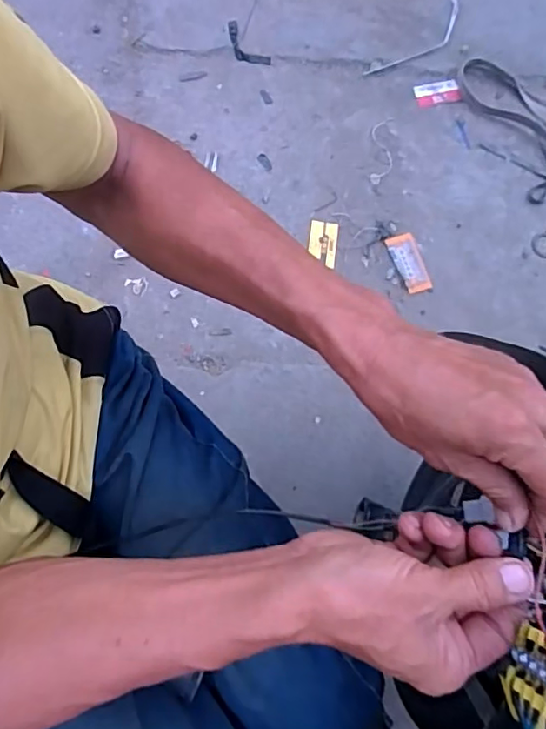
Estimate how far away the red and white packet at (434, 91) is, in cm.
110.2
